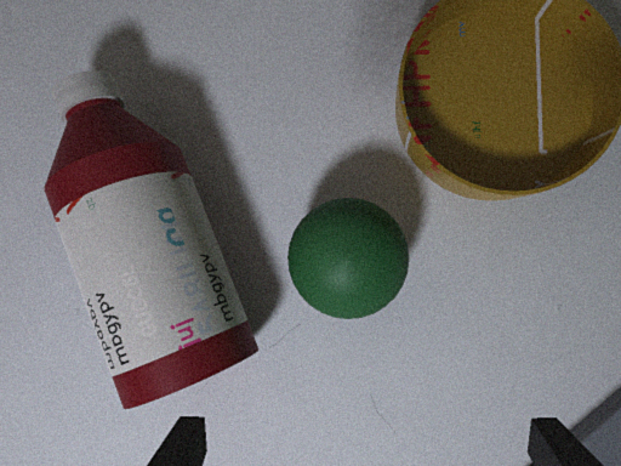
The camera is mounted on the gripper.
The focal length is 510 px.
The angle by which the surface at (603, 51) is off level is 87°.
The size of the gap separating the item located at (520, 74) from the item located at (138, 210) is 0.10 m.
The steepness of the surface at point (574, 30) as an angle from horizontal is 86°.
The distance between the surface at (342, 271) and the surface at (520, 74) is 0.14 m.
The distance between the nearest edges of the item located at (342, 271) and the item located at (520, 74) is 0.03 m.
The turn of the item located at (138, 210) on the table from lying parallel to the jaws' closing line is 68°.
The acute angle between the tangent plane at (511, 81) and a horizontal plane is 0°.
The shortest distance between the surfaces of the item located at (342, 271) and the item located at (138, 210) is 0.03 m.
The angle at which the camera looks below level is 85°.
